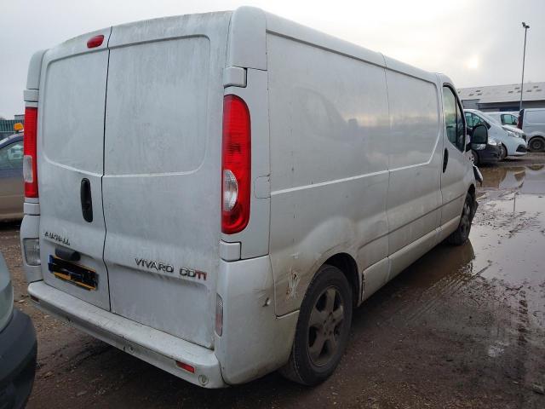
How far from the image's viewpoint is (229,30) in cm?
207

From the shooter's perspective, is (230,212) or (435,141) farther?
(435,141)

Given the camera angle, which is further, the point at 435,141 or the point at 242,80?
the point at 435,141

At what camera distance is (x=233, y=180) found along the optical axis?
2102mm

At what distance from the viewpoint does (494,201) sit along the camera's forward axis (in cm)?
929

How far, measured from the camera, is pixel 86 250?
2.71 m

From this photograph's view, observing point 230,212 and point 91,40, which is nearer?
point 230,212

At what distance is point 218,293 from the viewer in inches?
84.7

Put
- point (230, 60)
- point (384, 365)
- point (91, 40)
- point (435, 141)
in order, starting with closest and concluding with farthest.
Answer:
1. point (230, 60)
2. point (91, 40)
3. point (384, 365)
4. point (435, 141)

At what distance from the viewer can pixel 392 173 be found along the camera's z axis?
3521 mm

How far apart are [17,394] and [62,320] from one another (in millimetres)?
924

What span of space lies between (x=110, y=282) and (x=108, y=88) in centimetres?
114

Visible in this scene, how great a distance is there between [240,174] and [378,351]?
6.46 feet

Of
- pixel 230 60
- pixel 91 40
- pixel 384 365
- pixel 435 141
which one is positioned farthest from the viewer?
pixel 435 141

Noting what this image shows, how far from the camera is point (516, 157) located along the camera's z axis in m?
19.0

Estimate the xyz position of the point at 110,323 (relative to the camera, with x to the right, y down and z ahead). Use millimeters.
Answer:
(-949, 695, 2586)

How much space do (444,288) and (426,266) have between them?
74 centimetres

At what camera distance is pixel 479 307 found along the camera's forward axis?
4082 mm

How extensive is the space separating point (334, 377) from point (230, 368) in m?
1.07

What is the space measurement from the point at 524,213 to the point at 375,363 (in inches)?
250

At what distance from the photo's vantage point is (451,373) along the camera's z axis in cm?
300

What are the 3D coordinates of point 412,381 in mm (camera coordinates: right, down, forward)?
(922, 1163, 2910)

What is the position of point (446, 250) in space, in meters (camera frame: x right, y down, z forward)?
(2.34, 0.61, 5.95)
